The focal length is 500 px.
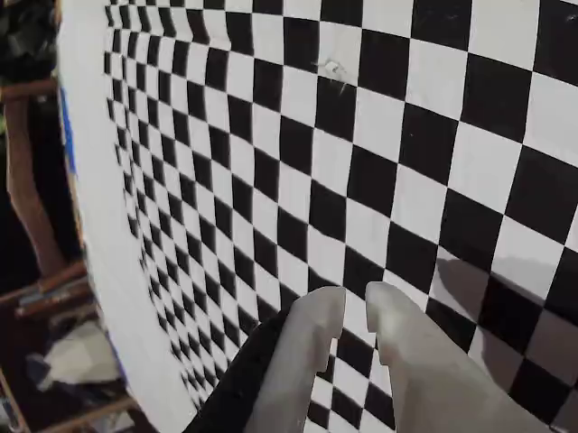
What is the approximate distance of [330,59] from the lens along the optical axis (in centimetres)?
16.4

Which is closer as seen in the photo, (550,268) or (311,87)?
(550,268)

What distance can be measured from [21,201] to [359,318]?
774mm

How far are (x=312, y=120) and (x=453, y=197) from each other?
6.5 centimetres

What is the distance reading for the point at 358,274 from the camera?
18.7 centimetres

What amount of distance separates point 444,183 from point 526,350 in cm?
5.8

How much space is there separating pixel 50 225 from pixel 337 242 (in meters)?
0.76

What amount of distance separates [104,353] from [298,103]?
1434 millimetres

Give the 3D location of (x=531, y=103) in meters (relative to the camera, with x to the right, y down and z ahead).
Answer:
(0.052, -0.028, 0.113)

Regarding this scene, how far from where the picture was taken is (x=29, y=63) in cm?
82.7

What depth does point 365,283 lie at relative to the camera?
18.5cm

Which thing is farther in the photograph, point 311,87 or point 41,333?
point 41,333

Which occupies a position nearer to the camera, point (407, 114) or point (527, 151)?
point (527, 151)

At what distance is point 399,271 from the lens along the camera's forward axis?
0.17 m

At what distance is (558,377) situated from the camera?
127 mm

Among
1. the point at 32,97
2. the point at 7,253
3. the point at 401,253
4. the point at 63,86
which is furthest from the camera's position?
the point at 7,253

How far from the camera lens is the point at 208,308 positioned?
323 mm

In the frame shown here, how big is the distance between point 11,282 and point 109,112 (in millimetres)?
1025

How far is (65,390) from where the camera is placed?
1.34m

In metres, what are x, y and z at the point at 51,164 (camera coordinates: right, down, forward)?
(-0.499, -0.088, 0.773)

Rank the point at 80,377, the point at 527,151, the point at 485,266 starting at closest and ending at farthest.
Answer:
the point at 527,151, the point at 485,266, the point at 80,377

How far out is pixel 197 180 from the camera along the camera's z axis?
0.893ft

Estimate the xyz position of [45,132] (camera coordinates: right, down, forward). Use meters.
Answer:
(-0.548, -0.159, 0.814)
